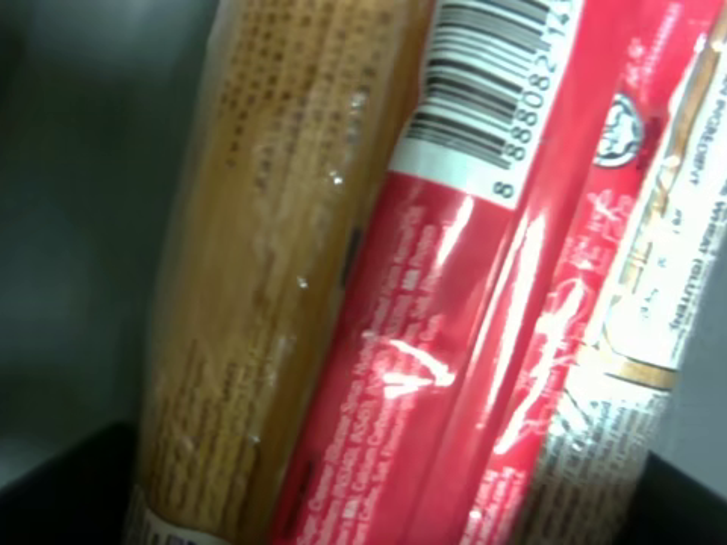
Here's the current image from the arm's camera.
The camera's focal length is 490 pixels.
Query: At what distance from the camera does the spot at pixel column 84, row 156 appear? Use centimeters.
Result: 8.7
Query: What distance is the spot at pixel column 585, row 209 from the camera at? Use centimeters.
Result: 5.8
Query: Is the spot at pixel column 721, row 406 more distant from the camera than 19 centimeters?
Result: no
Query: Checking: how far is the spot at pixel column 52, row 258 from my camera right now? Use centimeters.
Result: 8.8
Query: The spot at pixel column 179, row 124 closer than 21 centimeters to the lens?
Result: yes
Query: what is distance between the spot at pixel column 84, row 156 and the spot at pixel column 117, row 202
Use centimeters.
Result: 1.0
